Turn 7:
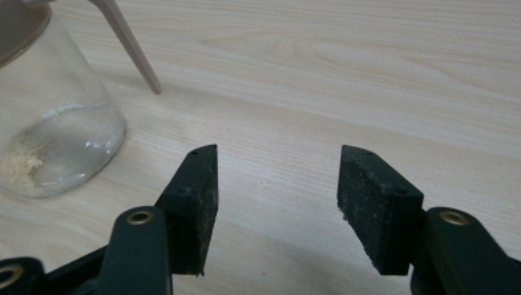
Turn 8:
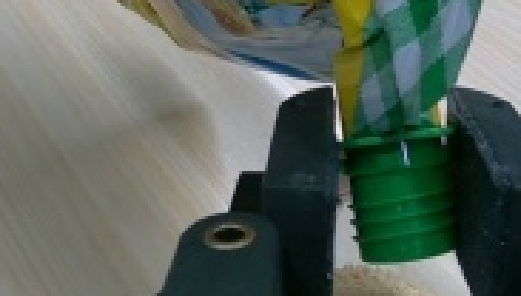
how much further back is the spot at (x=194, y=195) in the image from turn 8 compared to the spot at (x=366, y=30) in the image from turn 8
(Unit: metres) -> 0.155 meters behind.
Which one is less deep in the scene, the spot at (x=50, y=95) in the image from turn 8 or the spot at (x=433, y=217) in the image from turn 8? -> Going with the spot at (x=433, y=217) in the image from turn 8.
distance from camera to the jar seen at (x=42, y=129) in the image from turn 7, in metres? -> Depth: 0.136 meters.
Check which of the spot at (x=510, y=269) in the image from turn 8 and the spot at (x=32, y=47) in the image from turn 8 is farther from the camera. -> The spot at (x=32, y=47) in the image from turn 8, it's more distant.
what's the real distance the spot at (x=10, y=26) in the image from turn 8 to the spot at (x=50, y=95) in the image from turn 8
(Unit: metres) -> ~0.048 meters
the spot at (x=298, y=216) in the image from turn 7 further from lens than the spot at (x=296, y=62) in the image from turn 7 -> No.
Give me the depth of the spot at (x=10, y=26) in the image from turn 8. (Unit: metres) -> That's 0.287 meters.
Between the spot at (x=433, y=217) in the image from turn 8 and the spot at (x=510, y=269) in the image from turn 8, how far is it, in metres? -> Straight line: 0.017 meters.
